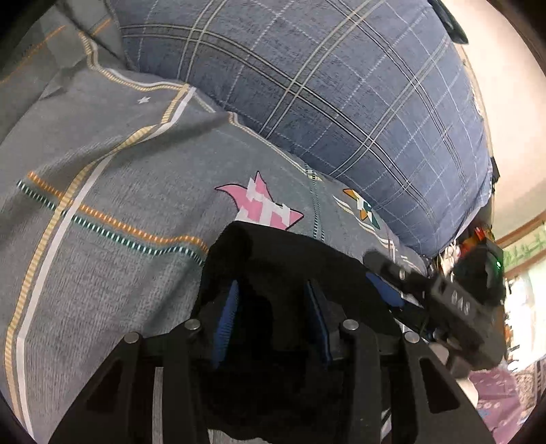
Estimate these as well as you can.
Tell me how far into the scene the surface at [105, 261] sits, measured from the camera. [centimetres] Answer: 9.4 cm.
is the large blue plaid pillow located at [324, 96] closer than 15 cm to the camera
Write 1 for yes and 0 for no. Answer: 0
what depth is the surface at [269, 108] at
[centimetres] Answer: 26.1 cm.
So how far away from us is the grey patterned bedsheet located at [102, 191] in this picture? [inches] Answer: 4.2 in.
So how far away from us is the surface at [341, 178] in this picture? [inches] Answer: 14.6 in.
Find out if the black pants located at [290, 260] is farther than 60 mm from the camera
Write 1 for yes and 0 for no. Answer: 1
